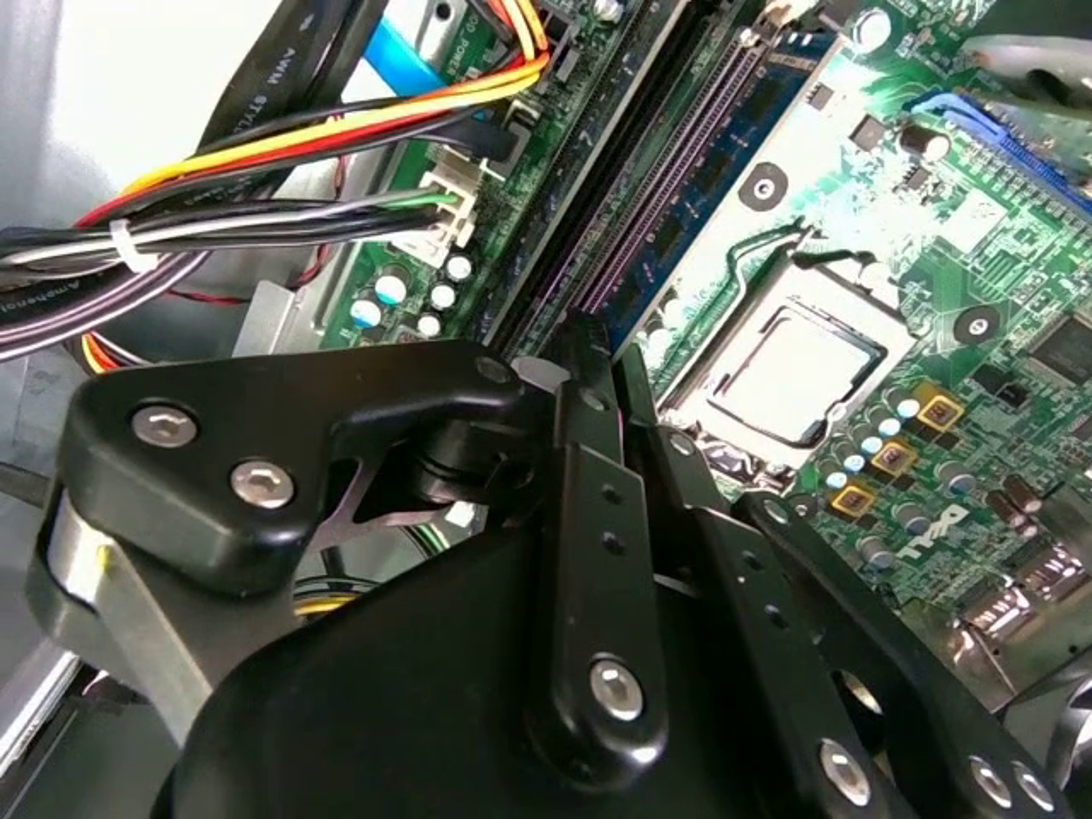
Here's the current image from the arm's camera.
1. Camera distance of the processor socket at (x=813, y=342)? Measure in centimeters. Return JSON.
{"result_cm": 18.0}
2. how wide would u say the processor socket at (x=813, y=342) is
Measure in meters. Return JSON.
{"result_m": 0.055}
